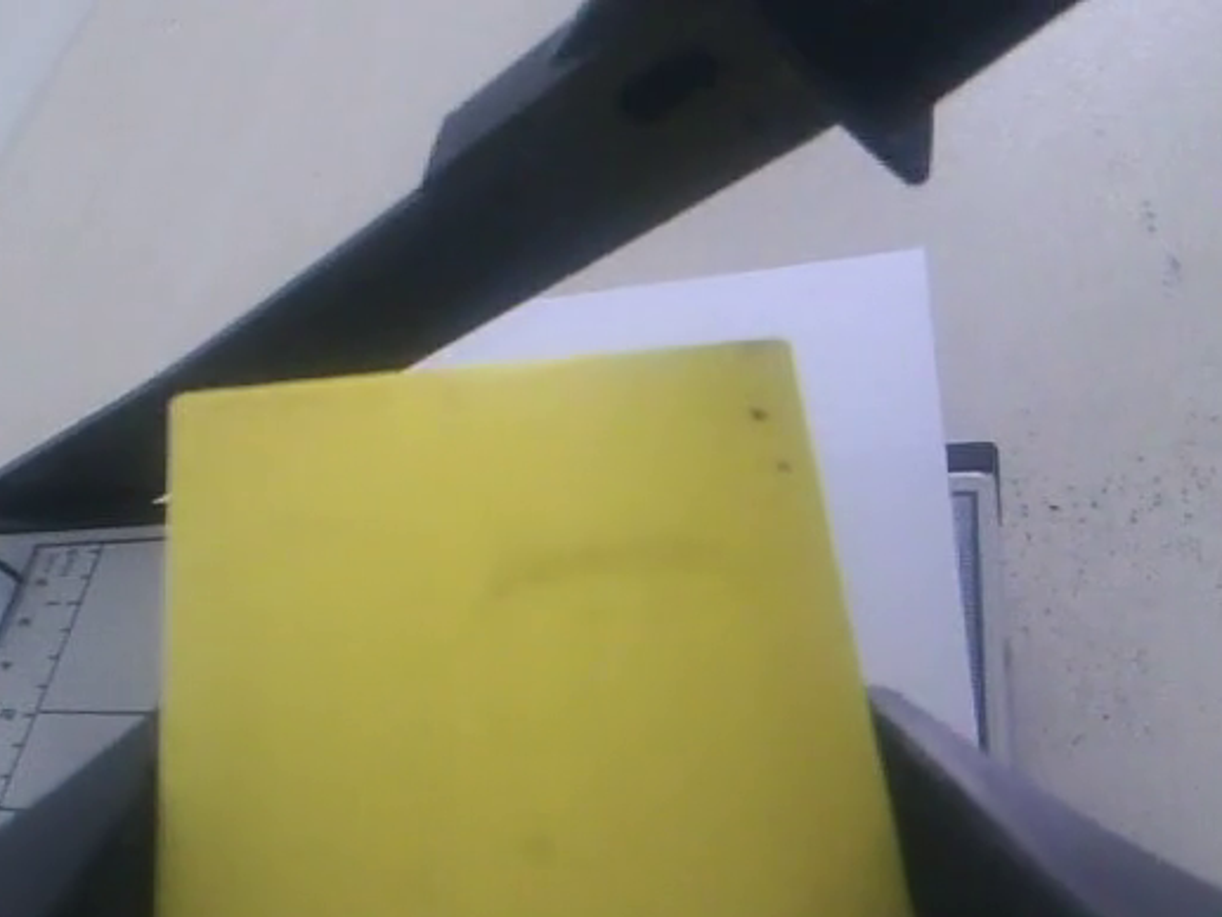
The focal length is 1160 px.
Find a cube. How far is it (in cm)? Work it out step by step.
Location: (523, 710)
Endpoints: (162, 744), (858, 674)
Span in the image = sqrt((858 - 162)^2 + (744 - 674)^2) = 700 px
True span ≈ 6.2 cm
Distance = focal length * true span / span in the image = 1160 * 6.2 / 700 = 10.3 cm
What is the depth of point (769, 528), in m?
0.11
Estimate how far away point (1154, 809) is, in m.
0.19
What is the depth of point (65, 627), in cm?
25.6
